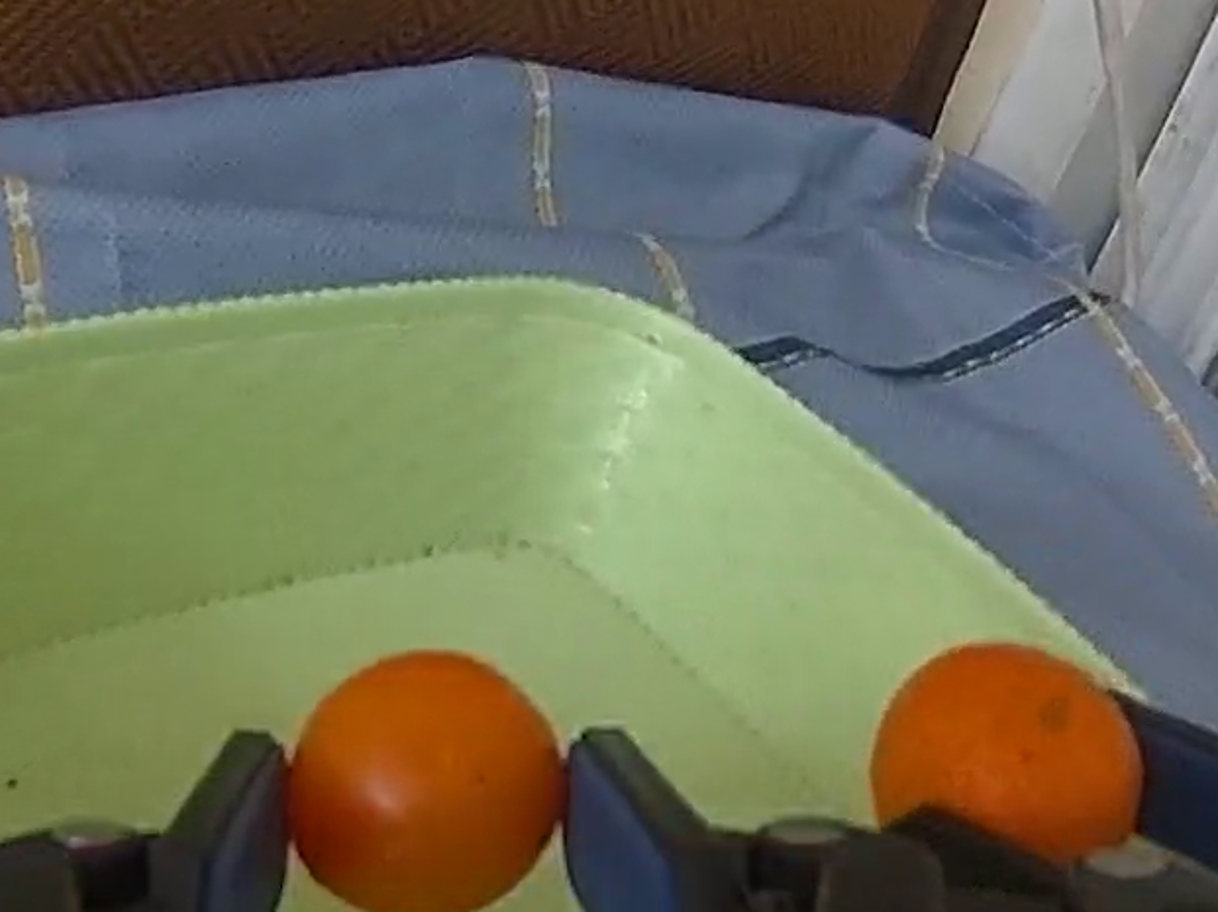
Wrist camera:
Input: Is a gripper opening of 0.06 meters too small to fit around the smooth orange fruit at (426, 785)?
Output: no
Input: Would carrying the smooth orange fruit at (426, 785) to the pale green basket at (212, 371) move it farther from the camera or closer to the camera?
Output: farther
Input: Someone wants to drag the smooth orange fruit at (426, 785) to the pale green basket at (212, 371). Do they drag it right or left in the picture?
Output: left
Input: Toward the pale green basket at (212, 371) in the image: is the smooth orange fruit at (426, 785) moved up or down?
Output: up
